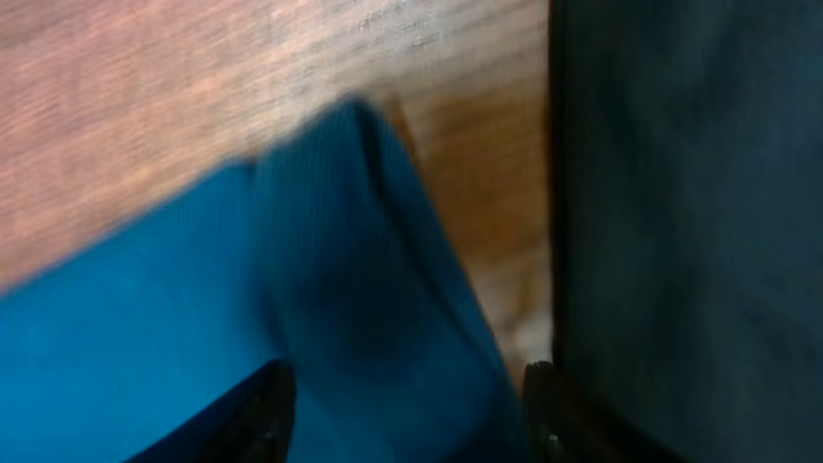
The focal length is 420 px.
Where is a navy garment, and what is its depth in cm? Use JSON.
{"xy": [292, 265], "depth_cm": 10.6}
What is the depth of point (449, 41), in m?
0.09
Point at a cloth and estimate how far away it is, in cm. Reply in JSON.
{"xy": [687, 79], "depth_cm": 8.7}
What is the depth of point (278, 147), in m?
0.10
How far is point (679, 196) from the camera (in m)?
0.09
